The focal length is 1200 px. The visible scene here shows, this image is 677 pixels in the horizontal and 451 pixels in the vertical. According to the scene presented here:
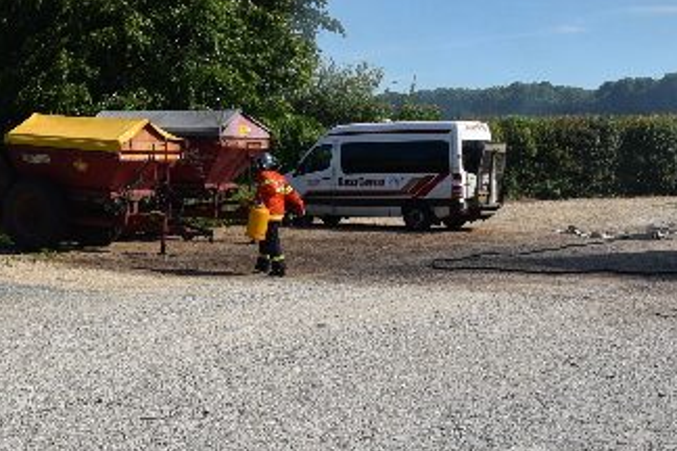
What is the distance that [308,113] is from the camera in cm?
3365

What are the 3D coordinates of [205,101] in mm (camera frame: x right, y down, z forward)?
(-3036, -2850, 27207)

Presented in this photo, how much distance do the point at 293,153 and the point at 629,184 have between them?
44.7ft

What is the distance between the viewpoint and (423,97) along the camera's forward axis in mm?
50412

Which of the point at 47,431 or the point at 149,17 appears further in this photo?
the point at 149,17

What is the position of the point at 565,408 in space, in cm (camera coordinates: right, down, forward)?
(159, 129, 891)

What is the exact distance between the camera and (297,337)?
1183cm

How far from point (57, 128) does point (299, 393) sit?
12.0 metres

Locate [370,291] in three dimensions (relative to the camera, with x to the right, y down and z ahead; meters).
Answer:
(0.39, 0.83, 15.52)

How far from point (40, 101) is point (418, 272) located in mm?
11732

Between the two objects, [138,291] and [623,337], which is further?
[138,291]

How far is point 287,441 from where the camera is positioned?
25.4ft

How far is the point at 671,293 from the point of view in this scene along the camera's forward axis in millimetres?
15620

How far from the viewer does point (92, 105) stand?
26.3 metres

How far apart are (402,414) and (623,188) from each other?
3159 centimetres

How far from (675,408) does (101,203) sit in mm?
12393

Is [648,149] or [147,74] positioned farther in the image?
[648,149]

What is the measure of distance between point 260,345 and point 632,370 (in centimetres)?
327

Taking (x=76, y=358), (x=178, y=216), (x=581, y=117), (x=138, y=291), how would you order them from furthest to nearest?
(x=581, y=117) → (x=178, y=216) → (x=138, y=291) → (x=76, y=358)

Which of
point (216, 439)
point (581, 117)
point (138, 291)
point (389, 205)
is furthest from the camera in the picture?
point (581, 117)

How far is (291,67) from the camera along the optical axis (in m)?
30.0

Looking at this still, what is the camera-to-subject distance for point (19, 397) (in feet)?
29.1

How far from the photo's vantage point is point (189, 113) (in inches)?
885
